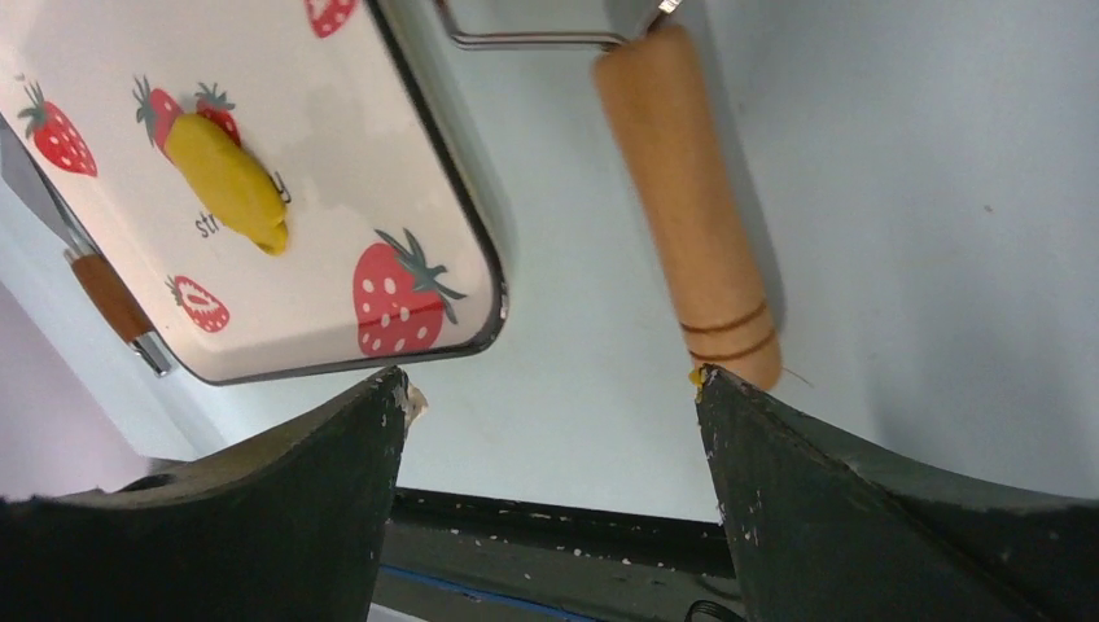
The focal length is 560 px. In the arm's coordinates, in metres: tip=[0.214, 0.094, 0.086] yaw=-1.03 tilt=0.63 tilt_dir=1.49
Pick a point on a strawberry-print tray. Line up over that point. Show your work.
Strawberry-print tray: at (376, 292)
Where the gripper would land: (655, 271)
Gap right in the picture ≈ -0.147 m
Gap up in the picture ≈ -0.046 m
Picture right, in the arm's axes = (cos(yaw), sin(yaw)) = (cos(-1.03), sin(-1.03)) = (0.515, -0.857)
Picture up, in the arm's axes = (-sin(yaw), cos(yaw)) = (0.857, 0.515)
Move = gap right × picture right + gap up × picture up = -0.147 × (0.515, -0.857) + (-0.046) × (0.857, 0.515) = (-0.115, 0.102) m
New position = tip + move = (0.214, 0.094) + (-0.115, 0.102) = (0.099, 0.196) m
Distance to move = √((-0.115)² + 0.102²) = 0.154 m
Lined up before the move (within 0.02 m)? 0.154 ≥ 0.02, so no
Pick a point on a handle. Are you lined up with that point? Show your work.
Handle: at (651, 83)
Where the gripper would land: (655, 271)
Gap right in the picture ≈ 0.004 m
Gap up in the picture ≈ 0.069 m
Picture right, in the arm's axes = (cos(yaw), sin(yaw)) = (cos(-1.03), sin(-1.03)) = (0.515, -0.857)
Picture up, in the arm's axes = (-sin(yaw), cos(yaw)) = (0.857, 0.515)
Move = gap right × picture right + gap up × picture up = 0.004 × (0.515, -0.857) + 0.069 × (0.857, 0.515) = (0.061, 0.032) m
New position = tip + move = (0.214, 0.094) + (0.061, 0.032) = (0.275, 0.126) m
Distance to move = √(0.061² + 0.032²) = 0.069 m
Lined up (within 0.02 m)? 0.069 ≥ 0.02, so no
